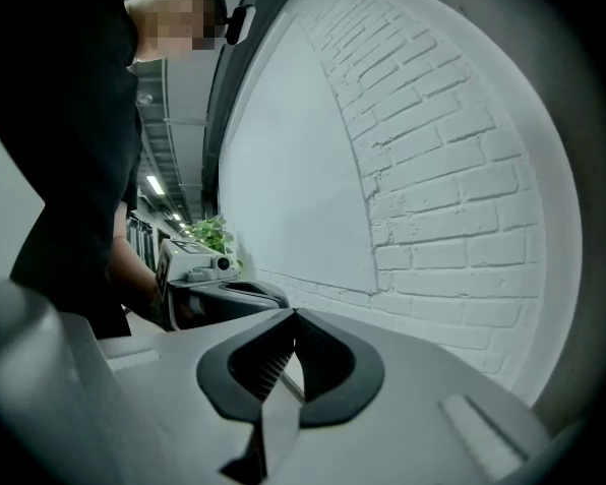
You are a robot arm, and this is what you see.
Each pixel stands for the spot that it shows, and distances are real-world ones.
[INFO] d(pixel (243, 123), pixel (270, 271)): 1382 millimetres.
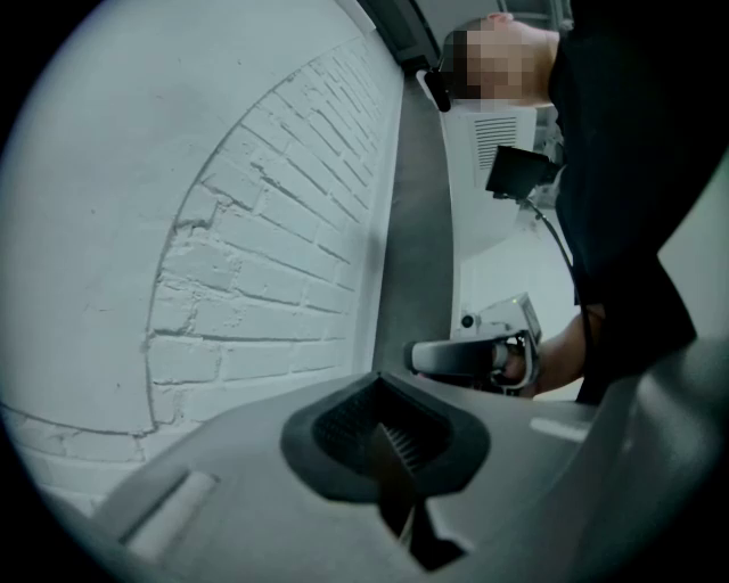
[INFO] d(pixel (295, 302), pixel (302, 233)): 126 millimetres.
